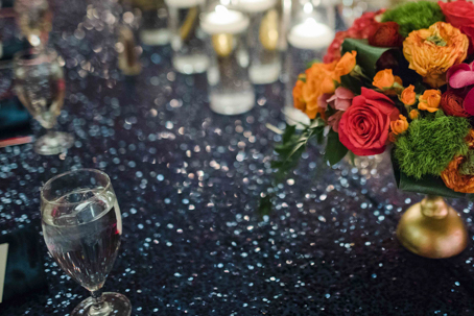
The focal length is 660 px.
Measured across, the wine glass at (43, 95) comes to 6.7 cm.
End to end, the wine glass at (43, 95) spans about 15.7 cm.
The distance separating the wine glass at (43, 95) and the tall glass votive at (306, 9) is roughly 43.2 cm.
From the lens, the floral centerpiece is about 70.8 cm away.
